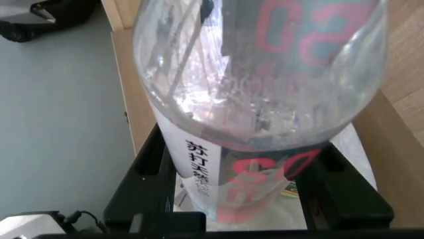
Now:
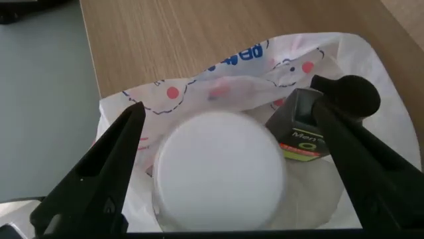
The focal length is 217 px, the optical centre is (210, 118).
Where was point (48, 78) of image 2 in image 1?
[60, 95]
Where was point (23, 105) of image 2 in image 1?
[35, 119]
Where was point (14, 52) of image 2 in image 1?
[30, 69]
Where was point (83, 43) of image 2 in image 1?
[95, 63]
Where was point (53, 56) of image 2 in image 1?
[66, 74]
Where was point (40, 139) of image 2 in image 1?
[49, 153]
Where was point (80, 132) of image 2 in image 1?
[87, 148]
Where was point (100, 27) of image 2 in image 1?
[132, 78]
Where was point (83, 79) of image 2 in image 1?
[92, 97]
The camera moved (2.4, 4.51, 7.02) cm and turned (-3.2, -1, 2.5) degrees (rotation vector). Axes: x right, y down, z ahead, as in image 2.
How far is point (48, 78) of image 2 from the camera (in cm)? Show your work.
Match in image 1: (60, 95)
Lens distortion: small
Corrected for the turn = (60, 95) rotated by (3.2, 1, -2.5) degrees = (63, 89)
Shift in x = 63 − 48 = 15 px
Pixels from centre = 63 − 210 = -147 px
Depth = (focal length × move right − pixels from centre × move ahead) / shift = (217 × 2.4 − (-147) × 7.02) / 15 = (520.8 − (-1031.94)) / 15 = 1552.74 / 15 = 103.5 cm
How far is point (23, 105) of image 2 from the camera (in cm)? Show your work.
Match in image 1: (35, 119)
Lens distortion: small
Corrected for the turn = (35, 119) rotated by (3.2, 1, -2.5) degrees = (41, 114)
Shift in x = 41 − 23 = 18 px
Pixels from centre = 41 − 210 = -169 px
Depth = (focal length × move right − pixels from centre × move ahead) / shift = (217 × 2.4 − (-169) × 7.02) / 18 = (520.8 − (-1186.38)) / 18 = 1707.18 / 18 = 94.8 cm
